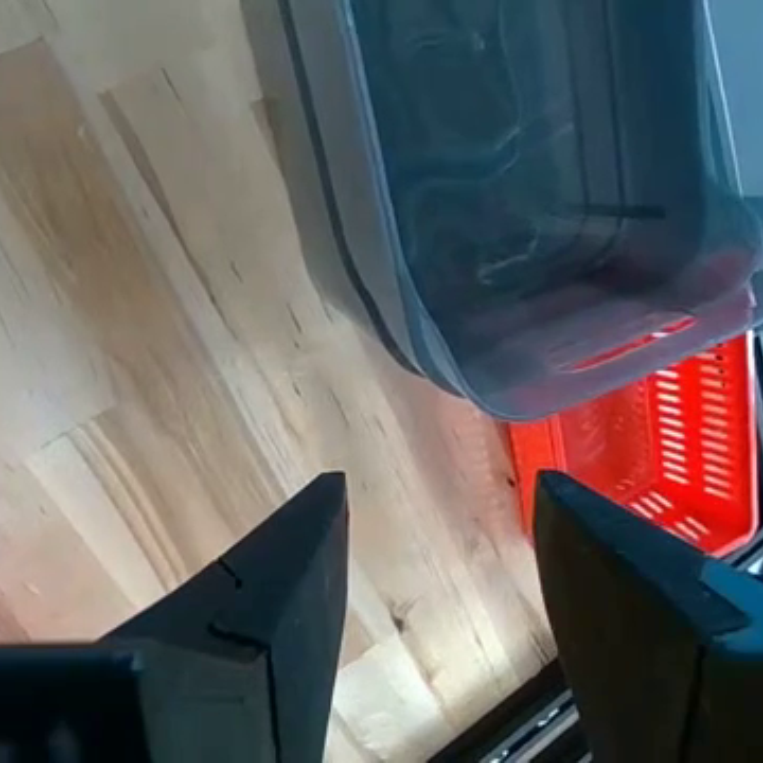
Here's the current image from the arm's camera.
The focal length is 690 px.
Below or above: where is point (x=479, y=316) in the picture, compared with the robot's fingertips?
Point (x=479, y=316) appears above the robot's fingertips in the picture.
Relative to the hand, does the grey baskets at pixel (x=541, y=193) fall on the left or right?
Easy: right.
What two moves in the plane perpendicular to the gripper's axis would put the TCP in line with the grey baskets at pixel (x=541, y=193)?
You'd move 6.3 cm to the right and 2.7 cm up.
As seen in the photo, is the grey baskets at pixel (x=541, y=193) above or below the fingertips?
The grey baskets at pixel (x=541, y=193) appears above the fingertips in the photo.
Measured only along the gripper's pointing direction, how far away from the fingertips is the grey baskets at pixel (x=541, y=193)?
22.5 cm.
